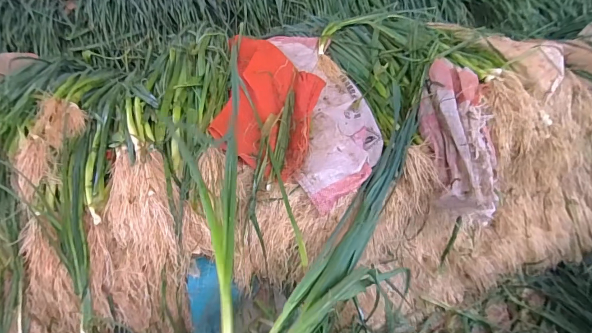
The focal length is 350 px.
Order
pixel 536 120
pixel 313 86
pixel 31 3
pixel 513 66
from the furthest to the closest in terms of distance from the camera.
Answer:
pixel 31 3 → pixel 513 66 → pixel 536 120 → pixel 313 86

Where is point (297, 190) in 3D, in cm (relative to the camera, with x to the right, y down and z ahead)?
(-0.1, 4.1, 59.2)

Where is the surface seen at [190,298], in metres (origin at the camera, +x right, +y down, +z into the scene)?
(-0.186, 0.230, 0.590)

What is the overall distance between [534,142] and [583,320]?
506mm

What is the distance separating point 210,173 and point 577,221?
3.283 feet

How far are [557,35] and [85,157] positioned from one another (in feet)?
6.668

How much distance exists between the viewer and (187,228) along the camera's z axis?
0.561m

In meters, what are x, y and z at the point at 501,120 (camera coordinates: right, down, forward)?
(0.401, -0.091, 0.734)

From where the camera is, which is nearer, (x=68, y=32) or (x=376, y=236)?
(x=376, y=236)

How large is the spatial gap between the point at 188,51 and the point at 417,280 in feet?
2.734

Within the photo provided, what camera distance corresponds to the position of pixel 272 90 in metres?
0.733

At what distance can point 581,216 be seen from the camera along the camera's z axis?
3.322 ft

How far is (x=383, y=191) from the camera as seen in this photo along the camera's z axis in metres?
0.637

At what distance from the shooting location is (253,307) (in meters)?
0.681

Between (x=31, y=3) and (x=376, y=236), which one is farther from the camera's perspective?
(x=31, y=3)

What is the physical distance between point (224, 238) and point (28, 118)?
536 millimetres

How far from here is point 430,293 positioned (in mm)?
967

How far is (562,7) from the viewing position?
6.760 ft

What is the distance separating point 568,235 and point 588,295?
0.160 meters

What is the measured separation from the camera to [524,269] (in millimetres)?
1007

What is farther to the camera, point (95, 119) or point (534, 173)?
point (534, 173)

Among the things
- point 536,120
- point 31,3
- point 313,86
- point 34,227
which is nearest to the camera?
point 34,227

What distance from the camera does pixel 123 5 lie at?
53.41 inches
